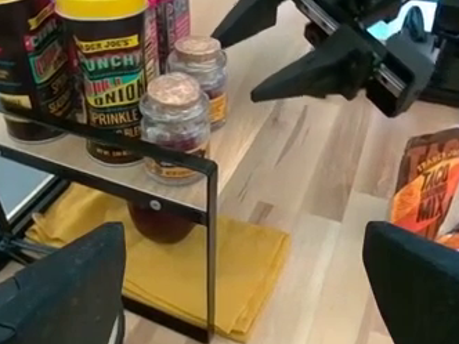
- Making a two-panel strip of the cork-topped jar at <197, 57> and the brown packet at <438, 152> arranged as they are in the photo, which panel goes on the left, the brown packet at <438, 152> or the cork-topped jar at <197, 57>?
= the cork-topped jar
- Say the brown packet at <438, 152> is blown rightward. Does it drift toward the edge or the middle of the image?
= the edge
